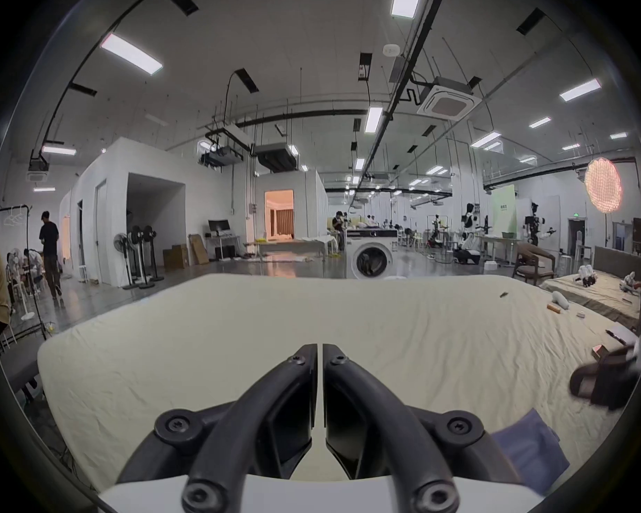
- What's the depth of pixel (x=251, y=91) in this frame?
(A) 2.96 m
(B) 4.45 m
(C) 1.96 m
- (B) 4.45 m
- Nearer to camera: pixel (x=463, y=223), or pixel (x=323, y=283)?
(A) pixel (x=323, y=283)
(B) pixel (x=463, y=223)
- (A) pixel (x=323, y=283)
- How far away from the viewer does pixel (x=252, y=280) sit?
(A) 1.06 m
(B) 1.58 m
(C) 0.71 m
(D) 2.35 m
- (A) 1.06 m
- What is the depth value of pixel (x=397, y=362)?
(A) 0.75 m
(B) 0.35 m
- (B) 0.35 m
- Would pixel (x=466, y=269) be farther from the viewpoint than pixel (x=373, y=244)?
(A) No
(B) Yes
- (B) Yes
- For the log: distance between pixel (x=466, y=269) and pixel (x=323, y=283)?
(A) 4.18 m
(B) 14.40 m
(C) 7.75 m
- (A) 4.18 m
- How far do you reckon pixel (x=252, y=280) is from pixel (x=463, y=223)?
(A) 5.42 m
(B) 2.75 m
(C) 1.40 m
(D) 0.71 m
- (A) 5.42 m
